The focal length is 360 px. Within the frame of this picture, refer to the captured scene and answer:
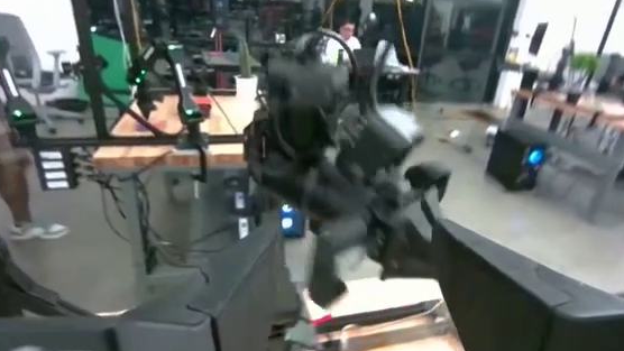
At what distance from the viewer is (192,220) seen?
2.468m

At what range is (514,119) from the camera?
3919mm

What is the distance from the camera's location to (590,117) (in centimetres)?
288.8

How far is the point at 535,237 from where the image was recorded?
2794 mm

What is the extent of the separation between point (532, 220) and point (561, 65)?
1.526 meters

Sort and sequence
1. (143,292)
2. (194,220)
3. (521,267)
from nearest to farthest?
(521,267) < (143,292) < (194,220)

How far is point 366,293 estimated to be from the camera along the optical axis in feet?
2.698

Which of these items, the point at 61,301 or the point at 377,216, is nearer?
the point at 377,216

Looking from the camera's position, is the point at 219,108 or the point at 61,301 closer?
the point at 61,301

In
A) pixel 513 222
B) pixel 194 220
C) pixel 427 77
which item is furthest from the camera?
pixel 427 77

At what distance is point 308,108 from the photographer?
28.9cm

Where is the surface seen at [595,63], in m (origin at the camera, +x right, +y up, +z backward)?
(2.588, 1.025, -3.189)

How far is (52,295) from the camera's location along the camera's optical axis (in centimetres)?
49.9

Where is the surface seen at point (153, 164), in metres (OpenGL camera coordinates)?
(-0.638, 0.045, -1.503)

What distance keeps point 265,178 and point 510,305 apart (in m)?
0.269

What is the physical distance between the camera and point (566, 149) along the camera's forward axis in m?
3.293

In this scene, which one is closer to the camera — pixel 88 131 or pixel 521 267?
pixel 521 267

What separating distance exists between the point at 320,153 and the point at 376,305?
588mm

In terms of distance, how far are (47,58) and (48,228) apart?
2220 mm

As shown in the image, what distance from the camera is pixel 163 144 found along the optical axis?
158.6 centimetres

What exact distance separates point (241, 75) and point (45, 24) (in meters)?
2.433

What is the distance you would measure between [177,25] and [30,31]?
4.495 ft

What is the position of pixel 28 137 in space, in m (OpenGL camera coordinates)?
(-1.095, 0.147, -1.456)
